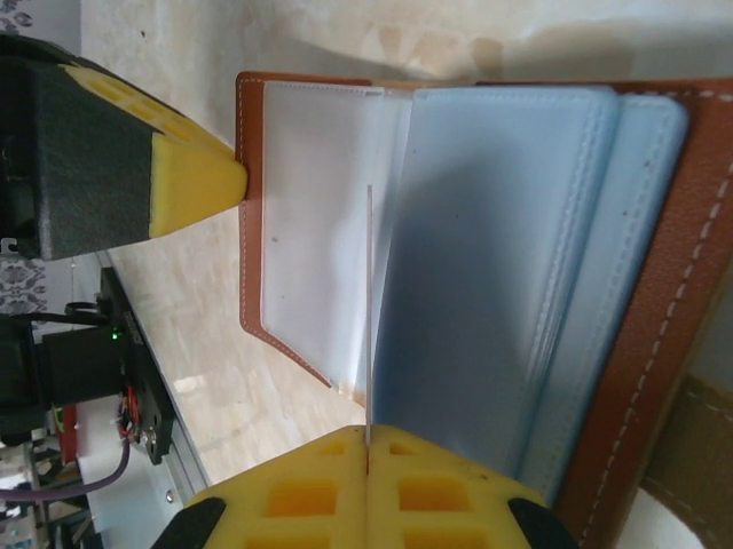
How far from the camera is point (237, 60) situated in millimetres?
204

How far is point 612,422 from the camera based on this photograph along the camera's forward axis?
0.080m

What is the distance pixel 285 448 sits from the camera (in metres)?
0.205

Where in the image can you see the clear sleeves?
(482,229)

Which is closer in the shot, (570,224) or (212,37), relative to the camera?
(570,224)

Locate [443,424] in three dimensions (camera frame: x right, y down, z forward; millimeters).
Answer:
(18, 33, 102)

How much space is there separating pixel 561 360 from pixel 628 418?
0.56 inches

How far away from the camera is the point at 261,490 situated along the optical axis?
67 mm

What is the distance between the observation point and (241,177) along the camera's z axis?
0.548 ft

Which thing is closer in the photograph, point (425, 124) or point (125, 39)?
point (425, 124)

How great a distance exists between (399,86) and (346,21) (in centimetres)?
4.5

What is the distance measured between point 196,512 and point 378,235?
8.1 centimetres

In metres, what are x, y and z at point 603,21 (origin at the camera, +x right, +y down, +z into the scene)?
(0.046, -0.051, 0.088)

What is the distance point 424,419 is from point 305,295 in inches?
2.76

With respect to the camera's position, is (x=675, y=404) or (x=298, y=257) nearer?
(x=675, y=404)

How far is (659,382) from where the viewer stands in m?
0.074

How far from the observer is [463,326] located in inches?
3.84

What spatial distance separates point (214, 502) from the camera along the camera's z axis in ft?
0.205
